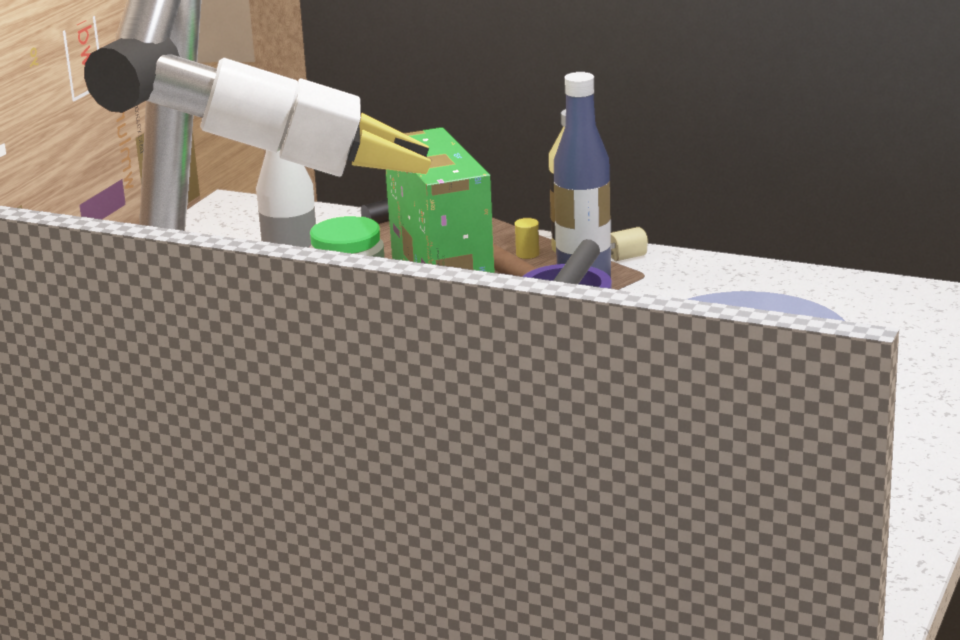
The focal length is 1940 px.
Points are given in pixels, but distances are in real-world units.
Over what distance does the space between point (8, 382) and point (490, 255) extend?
56.4 centimetres

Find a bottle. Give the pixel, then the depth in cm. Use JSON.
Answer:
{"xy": [581, 177], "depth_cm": 205.7}

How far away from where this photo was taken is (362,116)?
5.781ft

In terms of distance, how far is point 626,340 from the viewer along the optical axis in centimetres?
122.8

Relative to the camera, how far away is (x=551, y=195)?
218.2 cm

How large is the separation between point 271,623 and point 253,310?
10.29 inches

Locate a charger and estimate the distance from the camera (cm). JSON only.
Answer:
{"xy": [628, 244], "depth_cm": 216.2}

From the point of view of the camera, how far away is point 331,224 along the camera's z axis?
6.453 ft

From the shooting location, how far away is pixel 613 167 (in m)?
2.500

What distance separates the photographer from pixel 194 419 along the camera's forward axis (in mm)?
1405

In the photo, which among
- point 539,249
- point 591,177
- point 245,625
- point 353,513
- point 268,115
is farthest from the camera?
point 539,249

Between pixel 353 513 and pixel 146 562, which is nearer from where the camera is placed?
pixel 353 513

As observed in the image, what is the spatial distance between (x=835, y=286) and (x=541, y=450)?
2.882 ft

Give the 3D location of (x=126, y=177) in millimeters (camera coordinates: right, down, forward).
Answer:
(-422, -170, 2313)

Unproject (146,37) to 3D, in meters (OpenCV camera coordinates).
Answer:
(-0.292, -0.247, 1.696)

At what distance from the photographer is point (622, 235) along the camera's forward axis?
2164 millimetres

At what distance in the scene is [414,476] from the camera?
4.406 feet

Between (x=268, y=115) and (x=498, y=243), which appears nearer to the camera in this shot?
(x=268, y=115)

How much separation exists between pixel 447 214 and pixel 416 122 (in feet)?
2.509
